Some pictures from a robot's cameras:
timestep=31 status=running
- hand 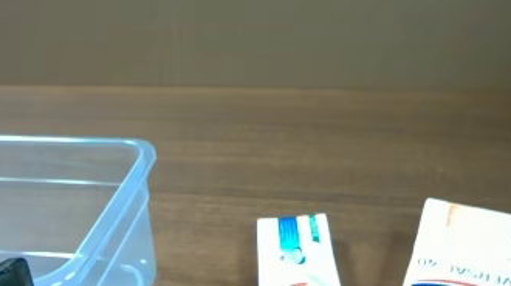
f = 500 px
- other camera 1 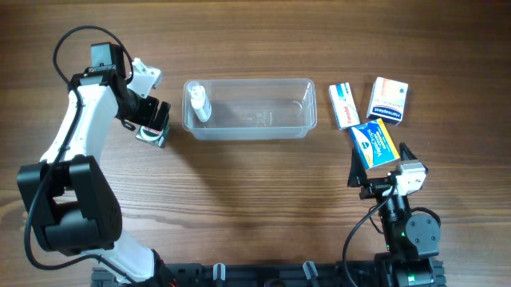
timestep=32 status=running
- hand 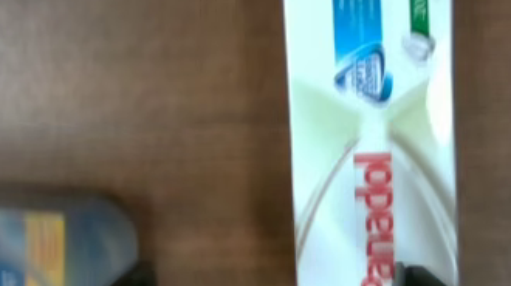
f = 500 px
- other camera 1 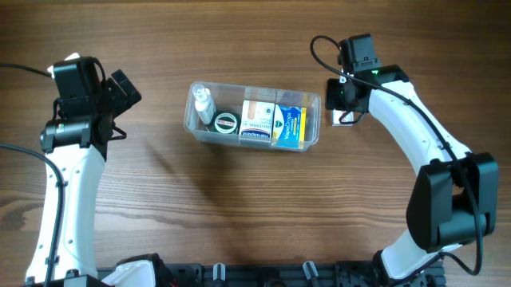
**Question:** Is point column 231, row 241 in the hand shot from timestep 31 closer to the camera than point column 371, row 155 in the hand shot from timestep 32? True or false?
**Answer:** false

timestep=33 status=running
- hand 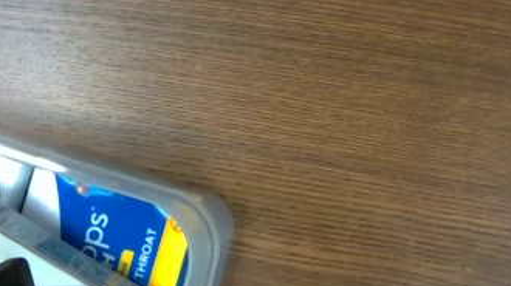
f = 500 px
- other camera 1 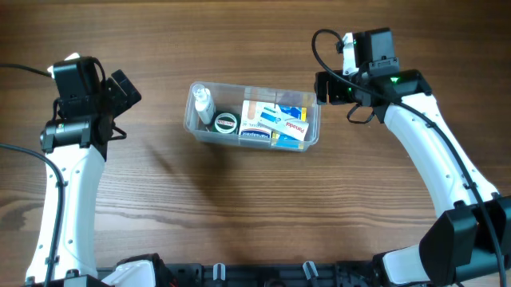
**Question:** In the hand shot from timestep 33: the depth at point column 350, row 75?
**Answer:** 25.5 centimeters

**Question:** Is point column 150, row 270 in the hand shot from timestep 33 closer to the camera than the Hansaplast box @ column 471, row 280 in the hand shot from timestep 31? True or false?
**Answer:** true

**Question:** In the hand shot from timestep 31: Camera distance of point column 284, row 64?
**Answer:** 62.3 centimeters

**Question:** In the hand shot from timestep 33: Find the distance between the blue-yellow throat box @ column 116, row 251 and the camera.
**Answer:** 23.5 centimeters

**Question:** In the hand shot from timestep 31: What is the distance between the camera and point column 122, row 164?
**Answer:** 33.5 centimeters

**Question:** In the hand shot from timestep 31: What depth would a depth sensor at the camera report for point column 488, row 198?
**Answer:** 41.7 centimeters

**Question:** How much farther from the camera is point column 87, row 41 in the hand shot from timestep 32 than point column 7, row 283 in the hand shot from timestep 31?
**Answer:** 9.3 centimeters

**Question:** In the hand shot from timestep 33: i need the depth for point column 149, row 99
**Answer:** 27.0 centimeters

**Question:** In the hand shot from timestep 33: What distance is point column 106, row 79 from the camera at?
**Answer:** 27.4 centimeters

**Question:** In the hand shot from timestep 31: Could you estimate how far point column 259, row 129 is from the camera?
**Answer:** 54.9 centimeters

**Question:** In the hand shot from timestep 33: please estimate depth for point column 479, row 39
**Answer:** 24.7 centimeters

